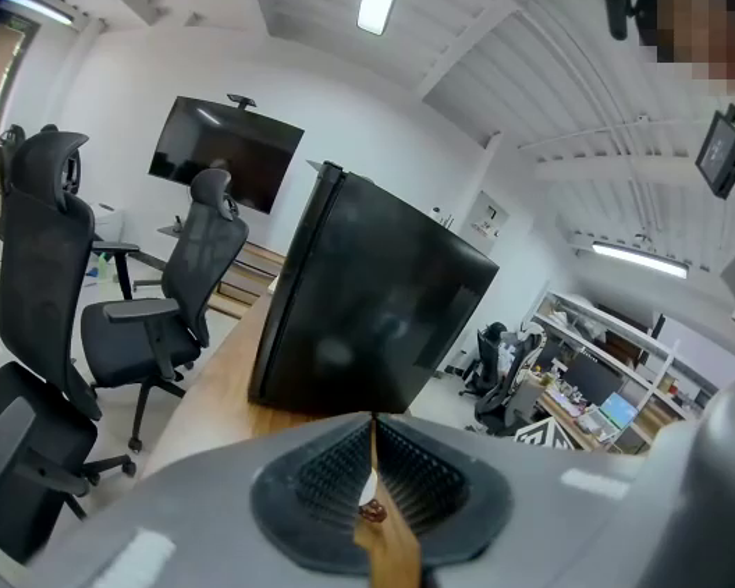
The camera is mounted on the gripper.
* **range the point at 240,280 to the point at 298,436 (centimeters):** 221
* **lens-to-point at 224,287 distance (centimeters):** 189
* **the point at 556,364 depth from viewpoint (centimeters):** 184
* **distance camera to the point at 492,265 (centimeters):** 39
* **farther-by the point at 240,280 vs the point at 391,406 (centimeters):** 143
* **closer: the point at 248,272 or the point at 298,436:** point at 298,436
